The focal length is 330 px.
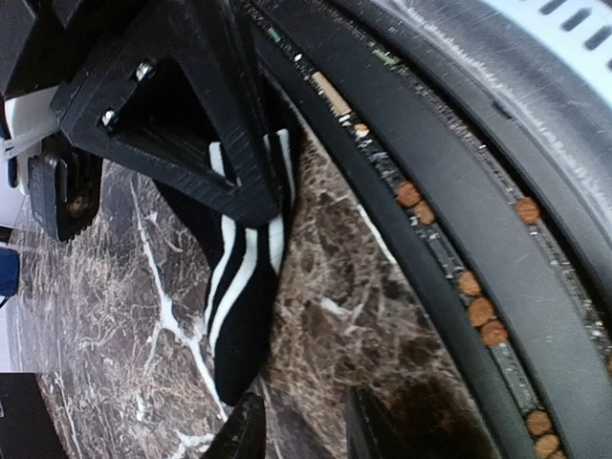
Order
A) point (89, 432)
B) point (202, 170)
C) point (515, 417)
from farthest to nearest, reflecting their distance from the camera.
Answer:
point (89, 432) > point (202, 170) > point (515, 417)

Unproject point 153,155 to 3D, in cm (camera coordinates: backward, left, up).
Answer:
(-9.7, 4.7, 2.4)

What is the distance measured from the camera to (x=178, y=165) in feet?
0.330

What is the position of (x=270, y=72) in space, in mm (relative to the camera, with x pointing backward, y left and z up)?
(-146, 13, 77)

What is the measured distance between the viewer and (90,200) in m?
0.144

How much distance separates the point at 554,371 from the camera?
67mm

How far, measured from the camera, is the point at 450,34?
0.096 m

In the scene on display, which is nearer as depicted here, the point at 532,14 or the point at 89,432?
the point at 532,14

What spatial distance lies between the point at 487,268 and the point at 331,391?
2.57 inches

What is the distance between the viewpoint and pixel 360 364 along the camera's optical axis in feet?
0.328

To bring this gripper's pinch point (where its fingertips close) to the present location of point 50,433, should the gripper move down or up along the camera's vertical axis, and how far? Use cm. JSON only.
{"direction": "down", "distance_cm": 17.5}

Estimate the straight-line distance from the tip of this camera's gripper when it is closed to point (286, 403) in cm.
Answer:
2.3

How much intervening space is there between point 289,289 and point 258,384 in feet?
0.136

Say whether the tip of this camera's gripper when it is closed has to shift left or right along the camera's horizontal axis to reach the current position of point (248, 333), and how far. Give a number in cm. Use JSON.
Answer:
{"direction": "left", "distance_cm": 2.0}

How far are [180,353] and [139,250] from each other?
2.78 inches

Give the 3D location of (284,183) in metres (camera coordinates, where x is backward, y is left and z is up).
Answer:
(-0.111, 0.005, 0.016)

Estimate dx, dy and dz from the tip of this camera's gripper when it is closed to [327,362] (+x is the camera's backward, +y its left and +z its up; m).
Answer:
(-0.014, -0.008, 0.009)

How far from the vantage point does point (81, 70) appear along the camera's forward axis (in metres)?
0.075

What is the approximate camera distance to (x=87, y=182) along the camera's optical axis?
13.5 centimetres

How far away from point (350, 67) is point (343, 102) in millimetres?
17

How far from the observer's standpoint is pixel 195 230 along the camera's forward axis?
14.9cm

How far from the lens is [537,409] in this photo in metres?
0.069

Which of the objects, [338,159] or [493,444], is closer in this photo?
[493,444]

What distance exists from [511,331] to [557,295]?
1.7cm

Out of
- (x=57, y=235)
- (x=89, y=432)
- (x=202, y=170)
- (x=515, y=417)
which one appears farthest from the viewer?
(x=89, y=432)

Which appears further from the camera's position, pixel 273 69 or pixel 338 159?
pixel 273 69

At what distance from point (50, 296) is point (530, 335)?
39.6 centimetres
